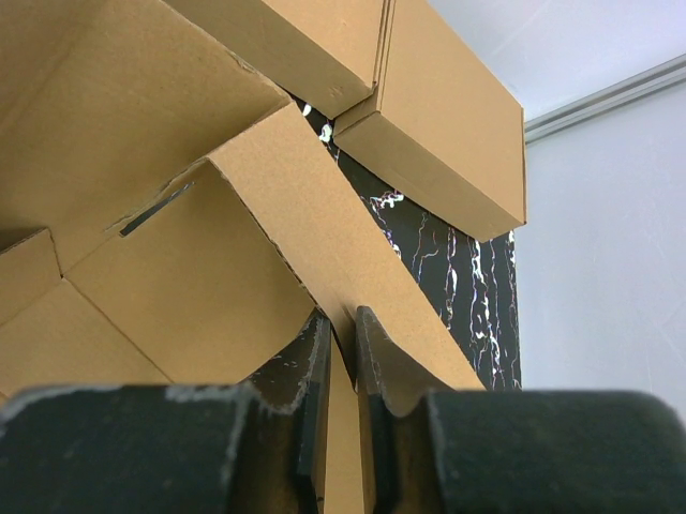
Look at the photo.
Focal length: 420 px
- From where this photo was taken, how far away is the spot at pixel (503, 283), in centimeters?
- approximately 57.1 cm
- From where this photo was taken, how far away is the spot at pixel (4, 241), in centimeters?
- approximately 18.8 cm
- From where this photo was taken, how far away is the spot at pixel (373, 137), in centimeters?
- approximately 38.7 cm
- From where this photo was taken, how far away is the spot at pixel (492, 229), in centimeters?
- approximately 51.8 cm
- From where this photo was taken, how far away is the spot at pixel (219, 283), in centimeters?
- approximately 21.0 cm
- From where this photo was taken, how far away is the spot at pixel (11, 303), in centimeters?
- approximately 21.1 cm
